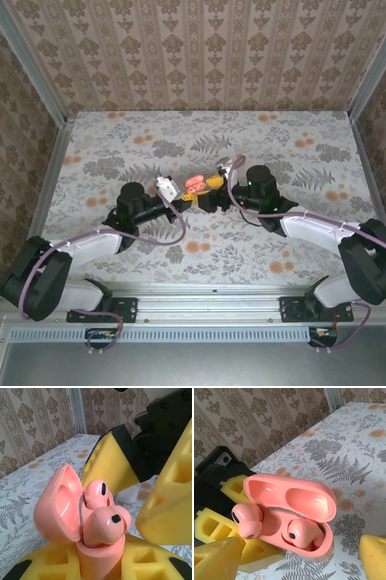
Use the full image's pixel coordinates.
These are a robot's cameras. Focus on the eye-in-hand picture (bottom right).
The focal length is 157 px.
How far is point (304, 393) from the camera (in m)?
0.662
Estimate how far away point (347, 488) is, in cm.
34.6
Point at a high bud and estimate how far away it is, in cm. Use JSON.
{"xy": [247, 519], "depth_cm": 8.9}
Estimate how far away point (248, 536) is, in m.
0.088
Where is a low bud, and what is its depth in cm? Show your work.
Location: (303, 533)
Opposite edges: (297, 546), (310, 520)
Span in pixels = sqrt((310 - 297)**2 + (546 - 520)**2) = 29 px
Real span ~ 1.4 cm
Distance from the camera = focal length * real span / span in pixels = 157 * 1.4 / 29 = 7.6 cm
